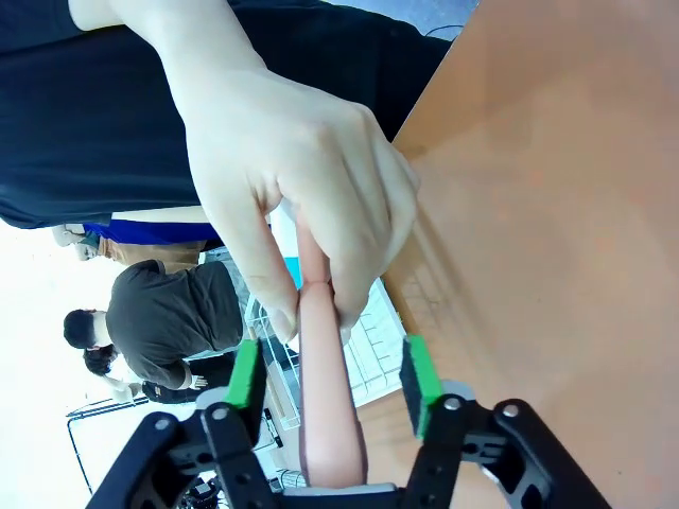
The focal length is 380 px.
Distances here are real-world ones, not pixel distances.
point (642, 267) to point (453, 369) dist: 0.31 m.
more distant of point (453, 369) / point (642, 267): Point (453, 369).
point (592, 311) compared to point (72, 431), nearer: Point (592, 311).
